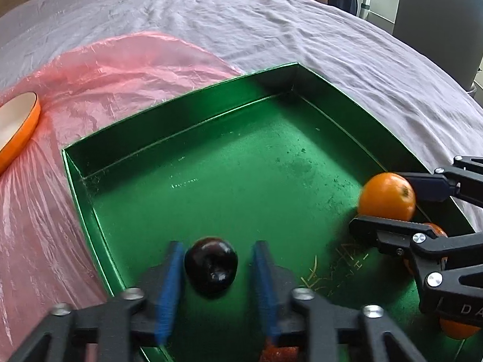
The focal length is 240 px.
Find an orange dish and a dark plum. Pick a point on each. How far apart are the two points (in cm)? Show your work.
Orange dish: pixel (16, 139), depth ≈ 19.4 cm
Dark plum: pixel (211, 266), depth ≈ 10.9 cm
Offset in the image plane ≈ 22.9 cm
Depth offset = 19.4 − 10.9 = 8.5 cm
Straight-line distance = √(offset in the image plane² + depth offset²) = √(22.9² + 8.5²) = 24.4 cm
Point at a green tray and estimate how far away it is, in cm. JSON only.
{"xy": [198, 124], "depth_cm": 19.5}
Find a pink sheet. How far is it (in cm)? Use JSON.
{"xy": [28, 218], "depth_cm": 14.8}
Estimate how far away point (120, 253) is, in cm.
13.5
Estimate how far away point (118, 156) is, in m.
0.170
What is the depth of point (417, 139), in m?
0.185
